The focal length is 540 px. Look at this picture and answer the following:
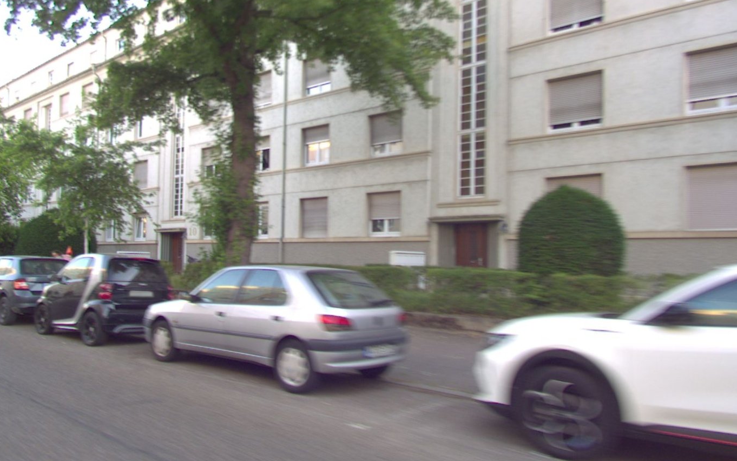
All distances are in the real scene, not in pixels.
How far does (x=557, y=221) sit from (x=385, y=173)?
1034 centimetres

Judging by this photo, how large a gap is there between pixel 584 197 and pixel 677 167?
5.78 m

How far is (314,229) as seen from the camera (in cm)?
2302

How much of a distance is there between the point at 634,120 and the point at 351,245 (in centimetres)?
1043

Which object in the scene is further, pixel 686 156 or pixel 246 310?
pixel 686 156

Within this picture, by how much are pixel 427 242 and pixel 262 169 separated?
7975 mm

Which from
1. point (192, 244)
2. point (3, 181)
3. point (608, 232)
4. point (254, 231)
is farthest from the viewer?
point (3, 181)

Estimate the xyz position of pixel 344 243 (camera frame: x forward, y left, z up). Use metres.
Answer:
(21.76, 0.98, -0.52)

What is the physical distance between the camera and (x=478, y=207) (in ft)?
61.4

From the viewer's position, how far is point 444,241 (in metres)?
19.5

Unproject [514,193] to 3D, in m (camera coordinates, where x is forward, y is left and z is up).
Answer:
(17.94, -4.62, 1.13)

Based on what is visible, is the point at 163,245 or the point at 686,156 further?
the point at 163,245

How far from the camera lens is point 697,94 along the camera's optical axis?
50.7ft

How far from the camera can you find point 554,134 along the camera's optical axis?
17.2m

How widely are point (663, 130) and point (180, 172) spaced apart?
23.1 m

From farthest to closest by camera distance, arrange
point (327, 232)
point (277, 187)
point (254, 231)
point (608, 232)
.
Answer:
point (277, 187), point (327, 232), point (254, 231), point (608, 232)

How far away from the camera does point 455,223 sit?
63.8 ft

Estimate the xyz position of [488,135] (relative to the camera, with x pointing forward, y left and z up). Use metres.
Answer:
(18.78, -4.01, 3.11)

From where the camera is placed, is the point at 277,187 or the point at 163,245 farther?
the point at 163,245

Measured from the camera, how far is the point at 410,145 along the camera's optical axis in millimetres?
20240

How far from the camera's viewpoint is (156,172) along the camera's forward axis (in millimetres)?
30011

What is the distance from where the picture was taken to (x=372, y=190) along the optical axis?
21076 millimetres

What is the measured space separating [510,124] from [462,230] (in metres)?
3.82
